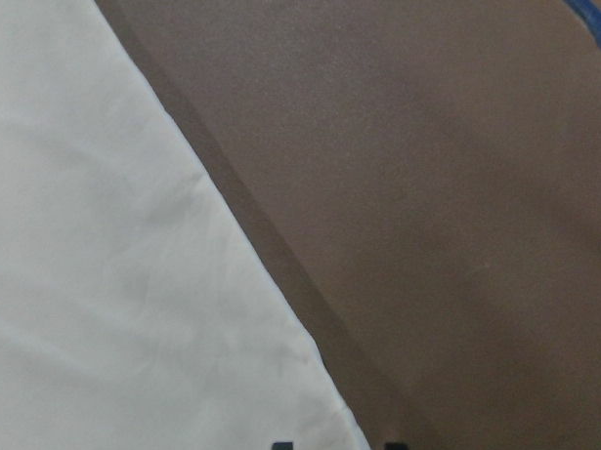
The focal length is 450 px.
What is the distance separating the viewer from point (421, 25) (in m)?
0.185

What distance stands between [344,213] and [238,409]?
3.28 inches

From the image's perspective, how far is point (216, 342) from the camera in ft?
0.566

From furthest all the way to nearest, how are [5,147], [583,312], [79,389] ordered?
1. [5,147]
2. [79,389]
3. [583,312]

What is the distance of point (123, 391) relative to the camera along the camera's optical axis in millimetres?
175

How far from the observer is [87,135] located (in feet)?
0.651

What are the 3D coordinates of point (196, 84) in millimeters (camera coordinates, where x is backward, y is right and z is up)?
(-198, -45, 62)

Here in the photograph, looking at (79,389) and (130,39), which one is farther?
(130,39)

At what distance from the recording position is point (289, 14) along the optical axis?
0.647 ft

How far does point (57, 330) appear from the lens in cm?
18.5

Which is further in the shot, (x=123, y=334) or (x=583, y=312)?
(x=123, y=334)

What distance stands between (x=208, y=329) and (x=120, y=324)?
0.037 m

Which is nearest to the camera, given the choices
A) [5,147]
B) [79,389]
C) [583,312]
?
[583,312]

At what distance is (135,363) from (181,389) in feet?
0.071

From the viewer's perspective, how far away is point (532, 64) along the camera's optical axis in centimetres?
17.5

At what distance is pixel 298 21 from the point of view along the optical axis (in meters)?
0.196

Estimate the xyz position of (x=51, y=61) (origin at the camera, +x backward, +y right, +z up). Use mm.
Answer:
(-210, -116, 76)

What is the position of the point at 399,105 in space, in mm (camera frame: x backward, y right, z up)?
(-180, 39, 48)

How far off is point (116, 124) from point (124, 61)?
0.099 ft

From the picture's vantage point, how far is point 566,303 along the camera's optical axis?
156mm

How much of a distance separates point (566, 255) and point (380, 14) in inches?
4.73

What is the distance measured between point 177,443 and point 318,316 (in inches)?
2.78

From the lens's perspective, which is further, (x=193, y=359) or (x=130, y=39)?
(x=130, y=39)
